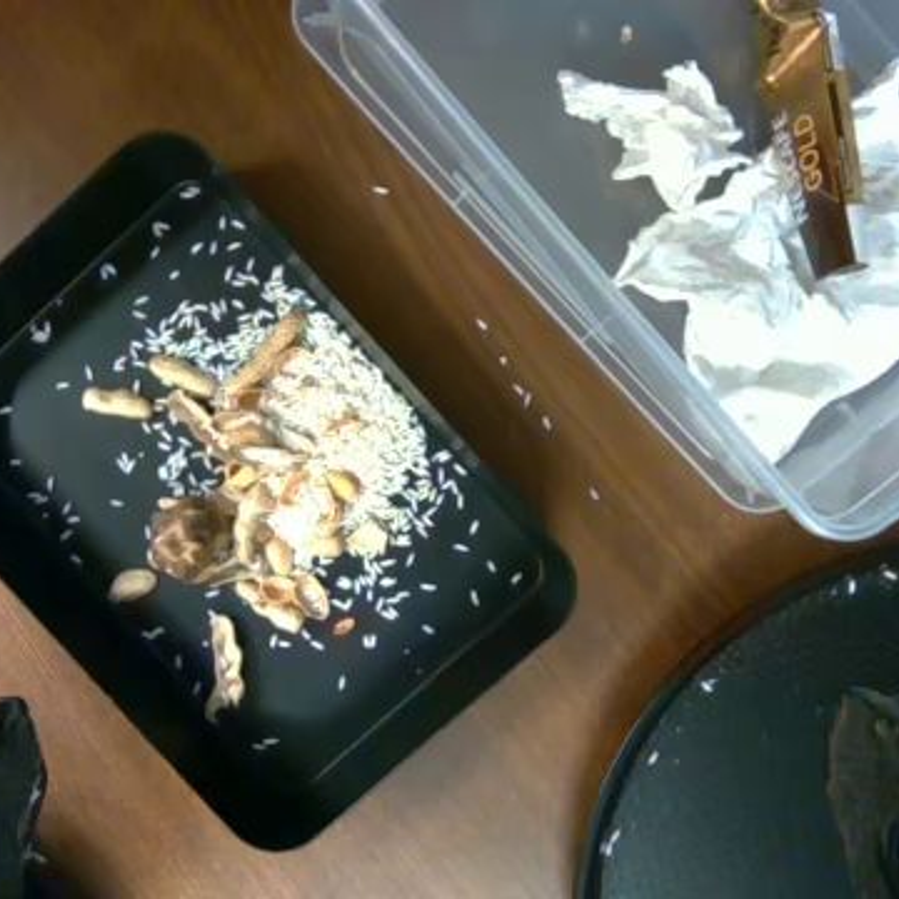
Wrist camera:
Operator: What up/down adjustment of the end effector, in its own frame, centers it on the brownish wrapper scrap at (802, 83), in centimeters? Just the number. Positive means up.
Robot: +6.3
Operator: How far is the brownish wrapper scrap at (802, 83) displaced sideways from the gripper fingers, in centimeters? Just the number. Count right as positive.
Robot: +14.9
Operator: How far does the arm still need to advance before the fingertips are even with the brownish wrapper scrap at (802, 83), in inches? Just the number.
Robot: 11.6
